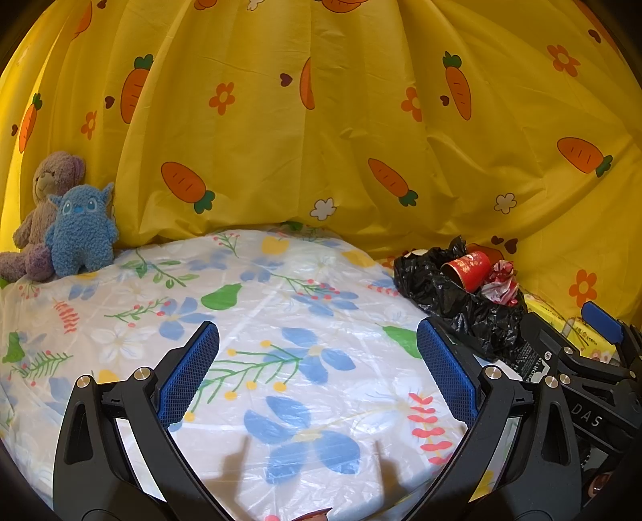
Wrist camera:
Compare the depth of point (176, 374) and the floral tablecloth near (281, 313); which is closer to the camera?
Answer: point (176, 374)
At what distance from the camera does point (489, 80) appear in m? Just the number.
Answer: 0.332
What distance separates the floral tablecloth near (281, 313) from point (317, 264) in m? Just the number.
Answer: 0.165
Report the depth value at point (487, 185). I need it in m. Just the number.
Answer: 0.475
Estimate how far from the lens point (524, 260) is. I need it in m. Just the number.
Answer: 0.462
